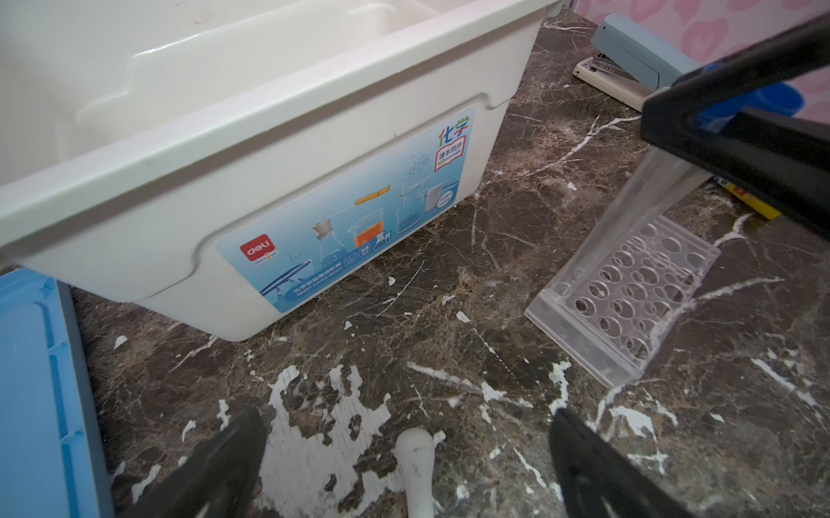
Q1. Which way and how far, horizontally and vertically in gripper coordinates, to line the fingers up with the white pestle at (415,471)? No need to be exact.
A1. The gripper should go 1 centimeter right and 10 centimeters down.

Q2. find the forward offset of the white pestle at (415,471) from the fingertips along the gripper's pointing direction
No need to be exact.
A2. Still 4 centimeters.

